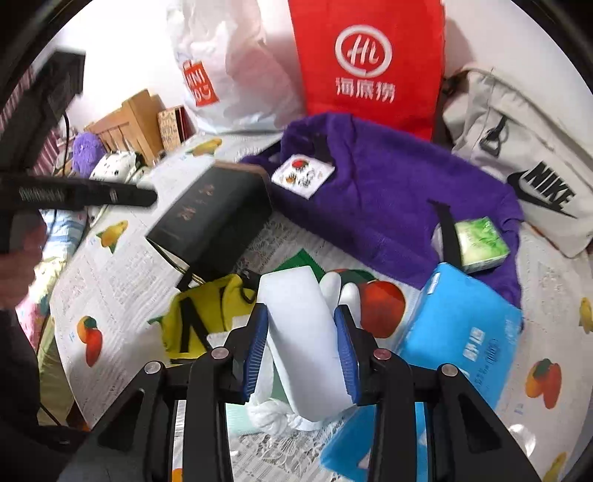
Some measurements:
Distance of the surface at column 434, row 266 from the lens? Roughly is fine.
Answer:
6 inches or so.
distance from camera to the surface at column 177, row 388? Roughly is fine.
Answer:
About 2 inches.
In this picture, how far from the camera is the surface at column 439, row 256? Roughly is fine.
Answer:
That's 8 inches.
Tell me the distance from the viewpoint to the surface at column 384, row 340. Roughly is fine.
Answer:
7 inches, roughly.
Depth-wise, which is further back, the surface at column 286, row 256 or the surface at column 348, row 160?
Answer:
The surface at column 348, row 160 sits farther back.
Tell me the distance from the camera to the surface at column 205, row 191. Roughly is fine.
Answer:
It's roughly 8 inches from the lens.
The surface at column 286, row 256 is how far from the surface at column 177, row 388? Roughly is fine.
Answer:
Close to 7 inches.
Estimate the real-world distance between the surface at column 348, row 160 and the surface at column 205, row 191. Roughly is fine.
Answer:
Approximately 8 inches.
